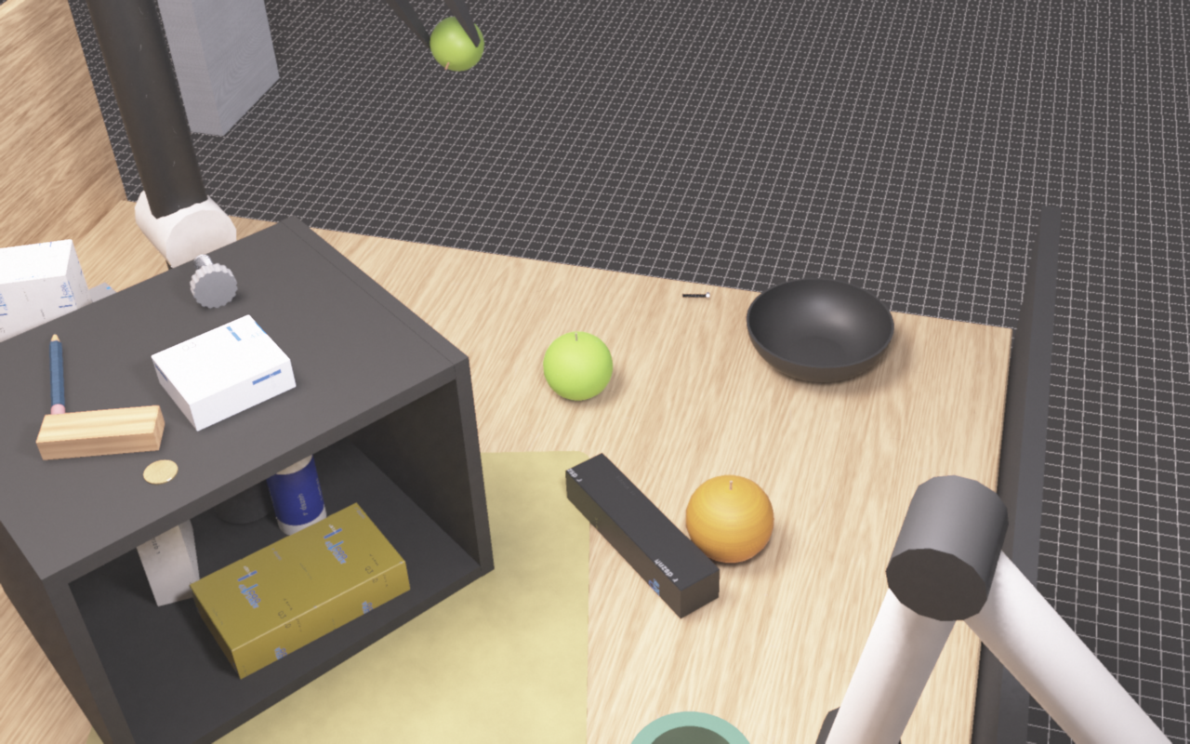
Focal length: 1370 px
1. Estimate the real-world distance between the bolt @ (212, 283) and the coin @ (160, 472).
0.7 feet.
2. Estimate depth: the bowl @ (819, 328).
5.1 feet.
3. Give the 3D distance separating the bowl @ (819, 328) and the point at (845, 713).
2.4 feet.
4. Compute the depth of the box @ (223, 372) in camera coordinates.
3.6 feet.
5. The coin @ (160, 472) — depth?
3.4 feet.
